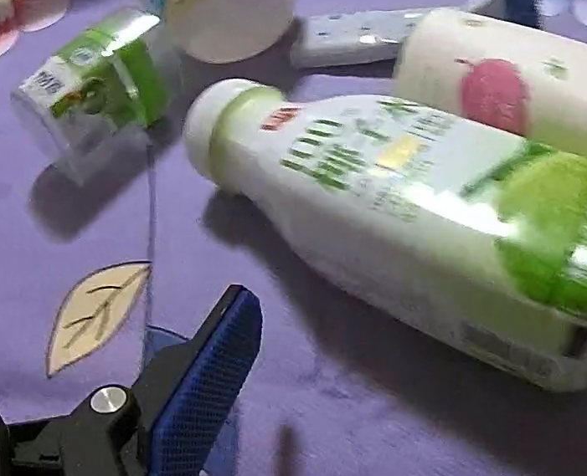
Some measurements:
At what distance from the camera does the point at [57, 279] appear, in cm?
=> It's 18.9 centimeters away.
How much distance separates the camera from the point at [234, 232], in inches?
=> 7.4 inches from the camera.
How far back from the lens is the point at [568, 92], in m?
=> Roughly 0.118 meters.
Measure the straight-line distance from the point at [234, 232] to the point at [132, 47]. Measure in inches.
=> 3.6 inches or so.
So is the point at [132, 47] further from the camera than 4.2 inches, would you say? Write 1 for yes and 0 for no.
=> 1
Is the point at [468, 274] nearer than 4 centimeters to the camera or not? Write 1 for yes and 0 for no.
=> 0
